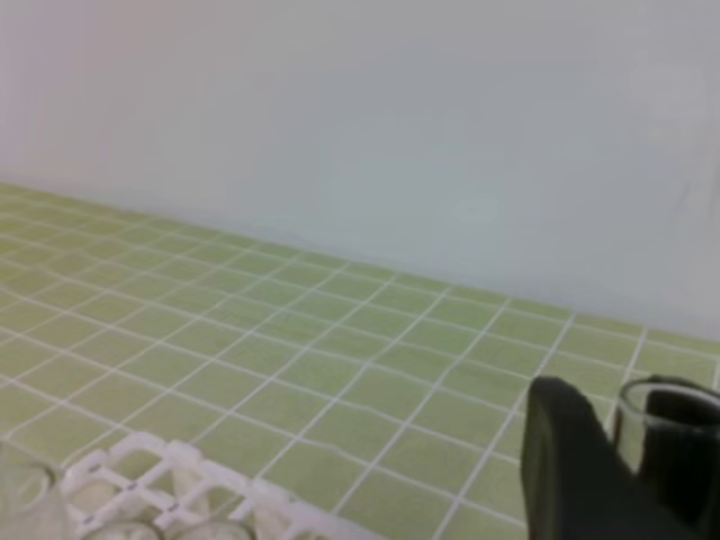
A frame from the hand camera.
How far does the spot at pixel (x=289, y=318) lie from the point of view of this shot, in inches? 19.4 inches from the camera.
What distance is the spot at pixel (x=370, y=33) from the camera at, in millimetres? It's about 508 millimetres away.
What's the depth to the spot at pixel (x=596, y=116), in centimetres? The spot at pixel (x=596, y=116) sits about 45.6 centimetres away.
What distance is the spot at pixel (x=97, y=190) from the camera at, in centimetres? The camera is 73.2 centimetres from the spot at pixel (x=97, y=190).
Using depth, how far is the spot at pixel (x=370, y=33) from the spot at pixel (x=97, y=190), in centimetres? Around 37.0 centimetres.
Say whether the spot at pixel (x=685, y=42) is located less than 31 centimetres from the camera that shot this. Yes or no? no
